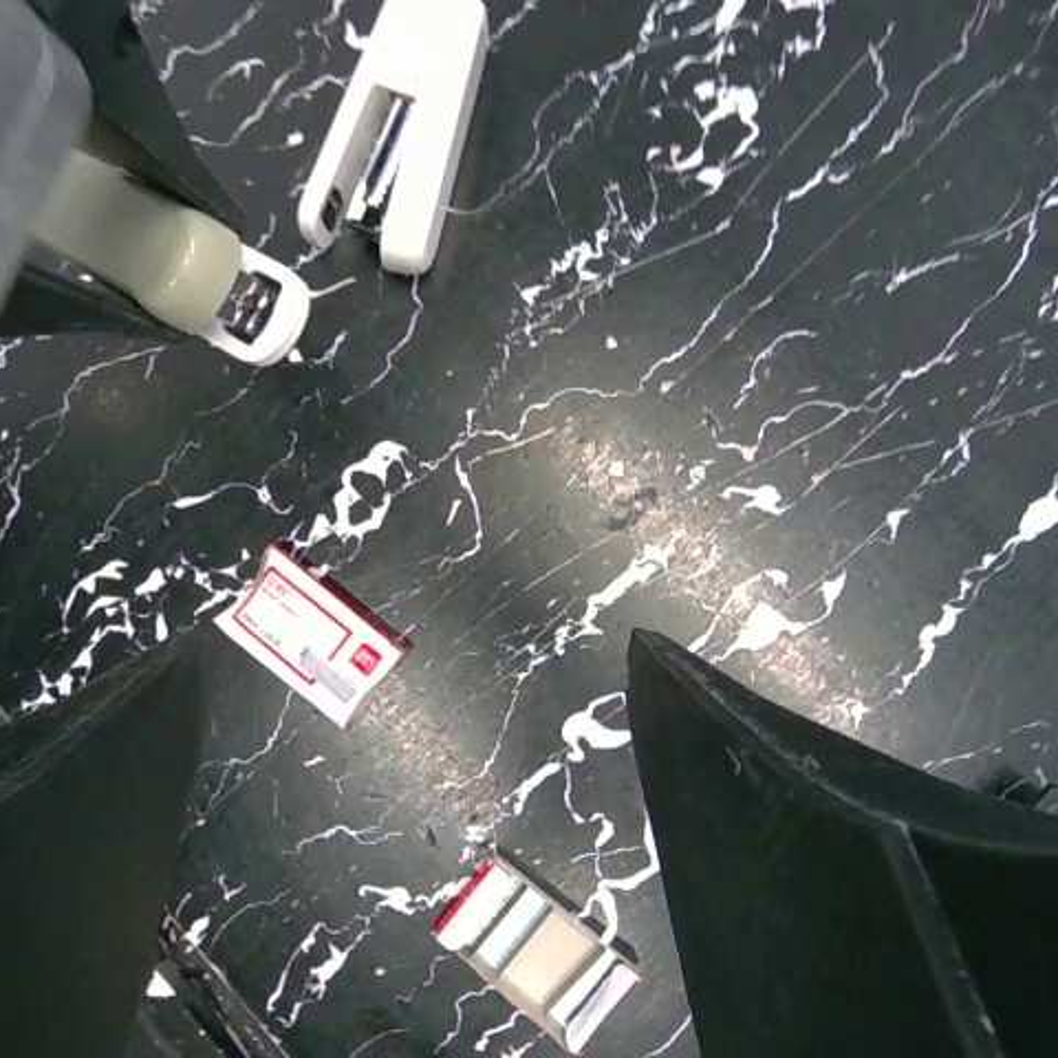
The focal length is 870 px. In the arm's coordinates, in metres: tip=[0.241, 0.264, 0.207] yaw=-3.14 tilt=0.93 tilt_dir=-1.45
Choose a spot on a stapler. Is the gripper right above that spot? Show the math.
Stapler: pixel (386, 166)
Going straight down, the gripper lands at: (497, 618)
Offset right in the image ≈ -0.039 m
Offset up in the image ≈ 0.170 m
Image right, in the arm's axes = (cos(yaw), sin(yaw)) = (cos(-3.14), sin(-3.14)) = (-1.000, -0.002)
Image up, in the arm's axes = (-sin(yaw), cos(yaw)) = (0.002, -1.000)
Move = offset right × image right + offset up × image up = -0.039 × (-1.000, -0.002) + 0.170 × (0.002, -1.000) = (0.039, -0.170) m
Target = tip + move = (0.241, 0.264) + (0.039, -0.170) = (0.280, 0.094) m
Distance to move = √(0.039² + (-0.170)²) = 0.174 m
Lined up (within 0.02 m)? 0.174 ≥ 0.02, so no
